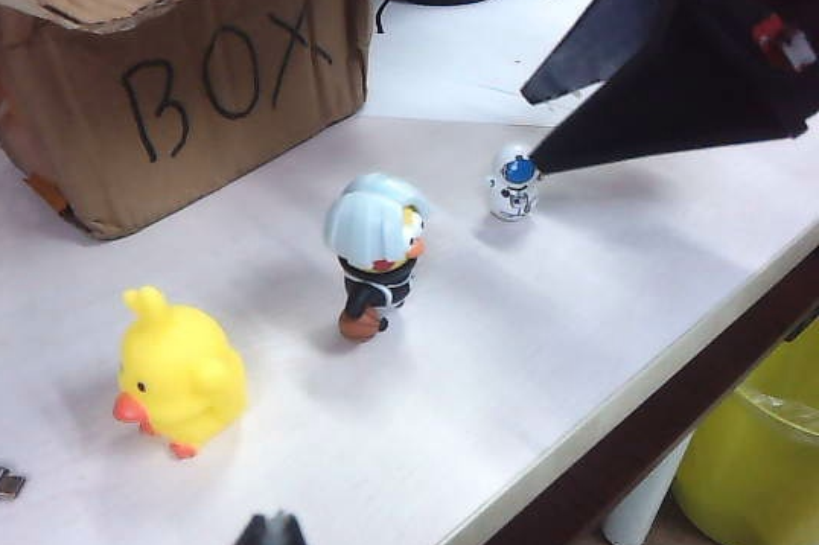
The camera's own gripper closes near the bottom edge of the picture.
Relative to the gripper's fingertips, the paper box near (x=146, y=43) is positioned 7.9 centimetres left, 1.7 centimetres up and 24.4 centimetres forward.
